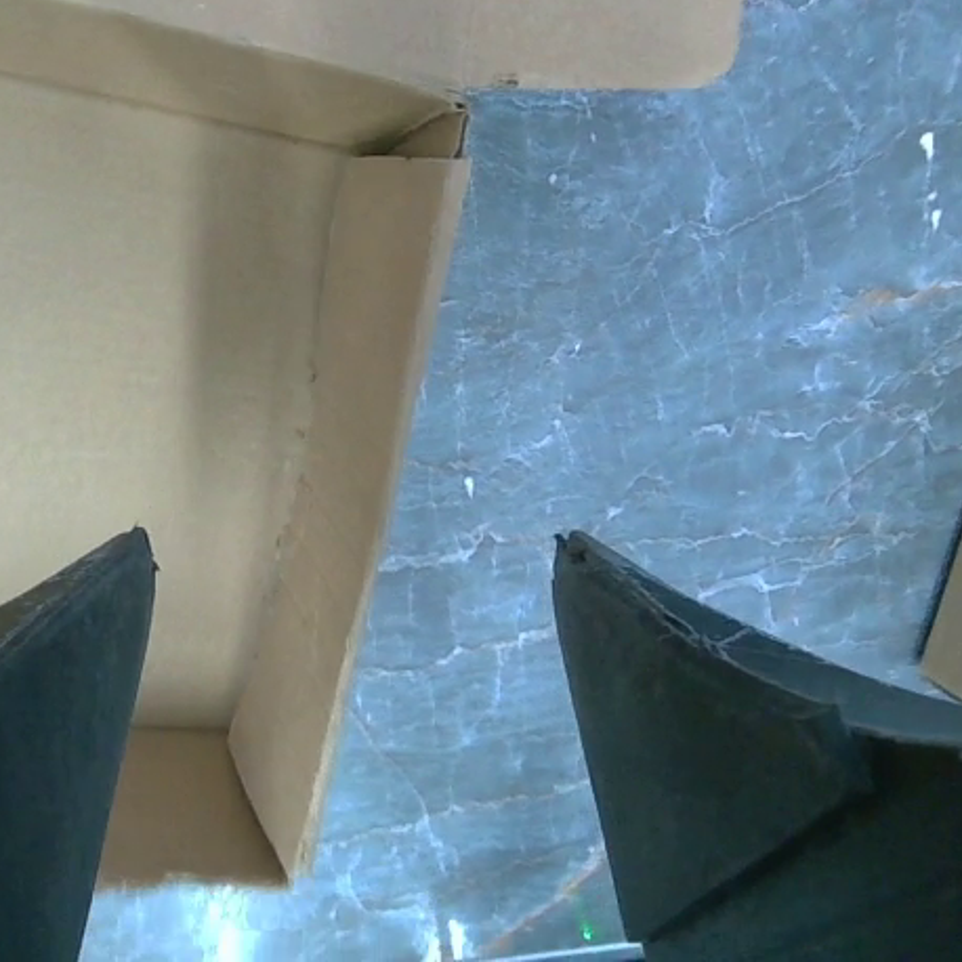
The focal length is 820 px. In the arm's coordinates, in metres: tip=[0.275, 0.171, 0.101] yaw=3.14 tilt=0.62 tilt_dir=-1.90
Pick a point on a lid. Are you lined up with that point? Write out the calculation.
Lid: at (456, 22)
Where the gripper would land, going straight down: (282, 430)
Offset right in the image ≈ 0.027 m
Offset up in the image ≈ 0.094 m
Image right, in the arm's axes = (cos(yaw), sin(yaw)) = (cos(3.14), sin(3.14)) = (-1.000, 0.002)
Image up, in the arm's axes = (-sin(yaw), cos(yaw)) = (-0.002, -1.000)
Move = offset right × image right + offset up × image up = 0.027 × (-1.000, 0.002) + 0.094 × (-0.002, -1.000) = (-0.027, -0.094) m
New position = tip + move = (0.275, 0.171) + (-0.027, -0.094) = (0.248, 0.077) m
Length of the move = √((-0.027)² + (-0.094)²) = 0.098 m
Lined up (within 0.02 m)? 0.098 ≥ 0.02, so no
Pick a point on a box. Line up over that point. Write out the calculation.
Box: at (74, 238)
Where the gripper would land, going straight down: (282, 430)
Offset right in the image ≈ -0.051 m
Offset up in the image ≈ 0.053 m
Image right, in the arm's axes = (cos(yaw), sin(yaw)) = (cos(3.14), sin(3.14)) = (-1.000, 0.002)
Image up, in the arm's axes = (-sin(yaw), cos(yaw)) = (-0.002, -1.000)
Move = offset right × image right + offset up × image up = -0.051 × (-1.000, 0.002) + 0.053 × (-0.002, -1.000) = (0.051, -0.053) m
New position = tip + move = (0.275, 0.171) + (0.051, -0.053) = (0.326, 0.118) m
Length of the move = √(0.051² + (-0.053)²) = 0.074 m
Already lined up (within 0.02 m)? 0.074 ≥ 0.02, so no
